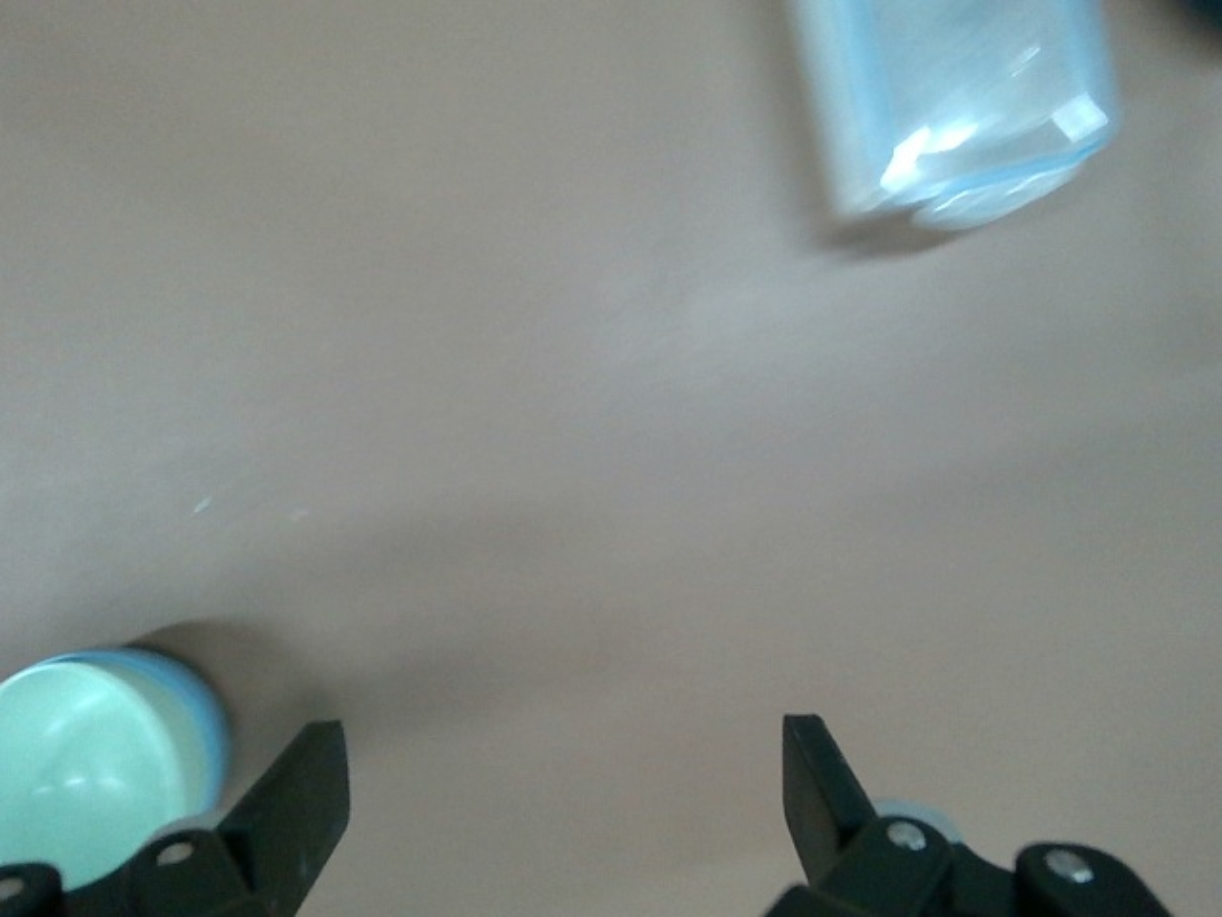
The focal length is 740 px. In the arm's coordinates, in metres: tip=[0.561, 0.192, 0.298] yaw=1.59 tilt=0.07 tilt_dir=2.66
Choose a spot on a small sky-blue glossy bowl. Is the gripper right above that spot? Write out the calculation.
Small sky-blue glossy bowl: at (189, 694)
Where the gripper would land: (579, 528)
Offset right in the picture ≈ -0.224 m
Offset up in the picture ≈ -0.085 m
Picture right, in the arm's axes = (cos(yaw), sin(yaw)) = (cos(1.59), sin(1.59)) = (-0.019, 1.000)
Picture up, in the arm's axes = (-sin(yaw), cos(yaw)) = (-1.000, -0.019)
Move = offset right × picture right + offset up × picture up = -0.224 × (-0.019, 1.000) + (-0.085) × (-1.000, -0.019) = (0.089, -0.222) m
Goal = tip + move = (0.561, 0.192) + (0.089, -0.222) = (0.650, -0.030) m
Distance to move = √(0.089² + (-0.222)²) = 0.239 m
Lined up (within 0.02 m)? 0.239 ≥ 0.02, so no
